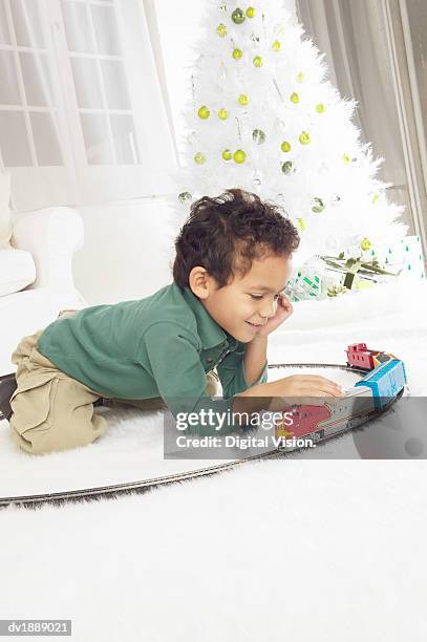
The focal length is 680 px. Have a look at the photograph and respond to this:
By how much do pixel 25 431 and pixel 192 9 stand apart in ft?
10.6

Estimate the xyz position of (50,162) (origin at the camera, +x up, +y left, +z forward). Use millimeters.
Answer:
(759, 776, 3234)

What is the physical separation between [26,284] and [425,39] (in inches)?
94.4

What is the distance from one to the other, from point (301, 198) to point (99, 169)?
4.05 ft

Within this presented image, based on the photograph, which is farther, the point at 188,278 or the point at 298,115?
the point at 298,115

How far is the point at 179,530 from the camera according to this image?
78cm

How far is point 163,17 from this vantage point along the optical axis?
3.69 metres

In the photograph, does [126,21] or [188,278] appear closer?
[188,278]

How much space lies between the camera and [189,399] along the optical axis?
1044 mm

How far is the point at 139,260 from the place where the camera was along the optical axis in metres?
3.55

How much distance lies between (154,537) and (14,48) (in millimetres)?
2952

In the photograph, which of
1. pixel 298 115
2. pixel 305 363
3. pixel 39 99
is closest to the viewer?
pixel 305 363

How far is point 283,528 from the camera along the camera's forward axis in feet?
2.47

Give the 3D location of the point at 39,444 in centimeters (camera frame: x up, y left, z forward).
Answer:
(-21, 30, 116)

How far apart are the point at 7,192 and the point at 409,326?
57.0 inches

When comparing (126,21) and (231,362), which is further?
(126,21)

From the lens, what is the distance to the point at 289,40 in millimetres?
2643

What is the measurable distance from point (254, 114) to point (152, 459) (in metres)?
1.89

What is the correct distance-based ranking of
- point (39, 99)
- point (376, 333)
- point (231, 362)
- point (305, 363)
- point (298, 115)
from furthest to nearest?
point (39, 99), point (298, 115), point (376, 333), point (305, 363), point (231, 362)

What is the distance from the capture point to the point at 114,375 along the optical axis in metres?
1.20

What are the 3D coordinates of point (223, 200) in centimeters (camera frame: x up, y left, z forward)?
(21, -2, 117)

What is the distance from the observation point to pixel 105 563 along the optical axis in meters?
0.72

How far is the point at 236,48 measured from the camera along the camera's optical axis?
2627mm
